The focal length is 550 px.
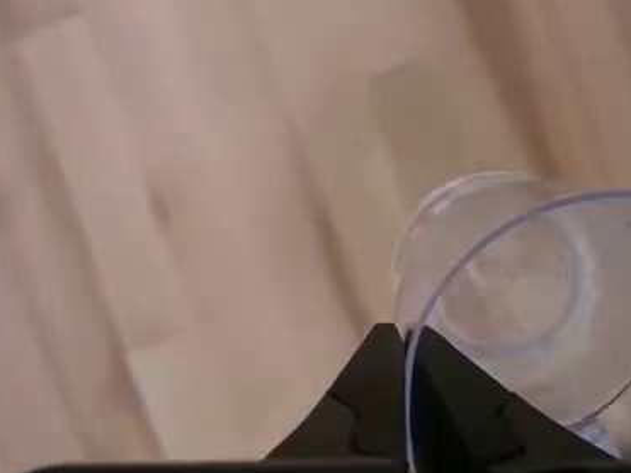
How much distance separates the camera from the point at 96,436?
335mm

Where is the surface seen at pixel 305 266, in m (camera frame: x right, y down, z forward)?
(-0.005, 0.017, 0.328)

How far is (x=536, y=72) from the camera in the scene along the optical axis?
318 millimetres

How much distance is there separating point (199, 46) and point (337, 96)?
82mm

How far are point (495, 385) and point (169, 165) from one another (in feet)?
0.913

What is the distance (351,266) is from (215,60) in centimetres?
14.0

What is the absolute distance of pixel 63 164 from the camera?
327 mm

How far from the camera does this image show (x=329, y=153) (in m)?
0.324

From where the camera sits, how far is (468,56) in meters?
0.318

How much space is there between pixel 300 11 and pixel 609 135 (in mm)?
196

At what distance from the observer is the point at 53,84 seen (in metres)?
0.324

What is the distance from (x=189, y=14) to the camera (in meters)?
0.320

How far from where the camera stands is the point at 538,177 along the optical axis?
322 mm

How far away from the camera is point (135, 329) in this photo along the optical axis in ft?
1.085

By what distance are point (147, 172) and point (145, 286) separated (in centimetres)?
6.5

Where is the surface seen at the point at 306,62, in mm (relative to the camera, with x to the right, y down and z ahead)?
(-4, -99, 321)

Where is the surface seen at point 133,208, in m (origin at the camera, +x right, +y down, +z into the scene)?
(-0.103, -0.016, 0.327)

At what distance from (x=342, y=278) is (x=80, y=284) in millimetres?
150
